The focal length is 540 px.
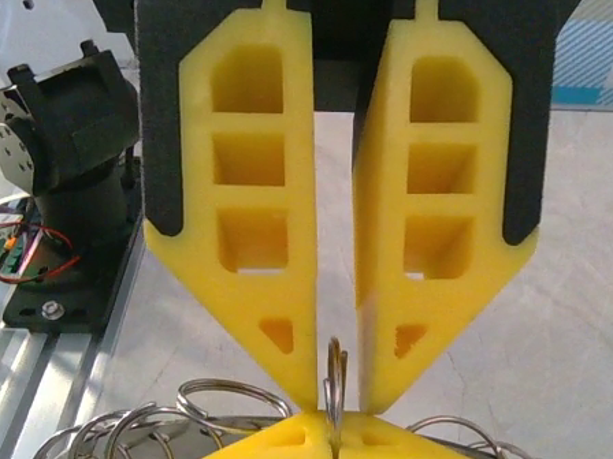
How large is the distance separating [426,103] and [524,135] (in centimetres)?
1.6

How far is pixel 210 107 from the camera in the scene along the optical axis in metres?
0.08

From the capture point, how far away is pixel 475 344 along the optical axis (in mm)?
373

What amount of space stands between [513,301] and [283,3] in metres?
0.37

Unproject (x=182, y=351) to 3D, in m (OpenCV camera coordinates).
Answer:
(-0.083, 0.083, 0.364)

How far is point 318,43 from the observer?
11.2 cm

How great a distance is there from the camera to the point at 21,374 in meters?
0.35

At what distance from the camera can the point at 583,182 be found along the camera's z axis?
1.702ft

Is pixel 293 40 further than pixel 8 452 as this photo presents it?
No

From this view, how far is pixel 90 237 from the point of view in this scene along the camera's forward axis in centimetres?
40.9

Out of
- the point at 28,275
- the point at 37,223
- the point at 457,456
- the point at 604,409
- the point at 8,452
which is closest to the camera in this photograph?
the point at 457,456

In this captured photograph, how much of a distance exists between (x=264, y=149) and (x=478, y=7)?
0.127ft

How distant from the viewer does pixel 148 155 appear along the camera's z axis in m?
0.08

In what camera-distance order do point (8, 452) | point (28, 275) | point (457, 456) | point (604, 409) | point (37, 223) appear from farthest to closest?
1. point (37, 223)
2. point (28, 275)
3. point (604, 409)
4. point (8, 452)
5. point (457, 456)

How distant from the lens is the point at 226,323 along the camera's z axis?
0.267 ft

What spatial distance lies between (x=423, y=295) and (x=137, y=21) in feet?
0.19

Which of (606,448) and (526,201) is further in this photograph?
(606,448)

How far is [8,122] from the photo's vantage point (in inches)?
13.17

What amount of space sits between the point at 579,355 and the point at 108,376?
1.049ft

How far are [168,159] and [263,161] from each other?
1.4 centimetres

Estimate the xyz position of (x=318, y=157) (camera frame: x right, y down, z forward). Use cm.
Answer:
(1.2, -7.2, 53.9)

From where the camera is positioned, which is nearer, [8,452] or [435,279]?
[435,279]

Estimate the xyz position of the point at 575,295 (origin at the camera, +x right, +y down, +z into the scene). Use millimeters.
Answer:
(210, 52, 409)
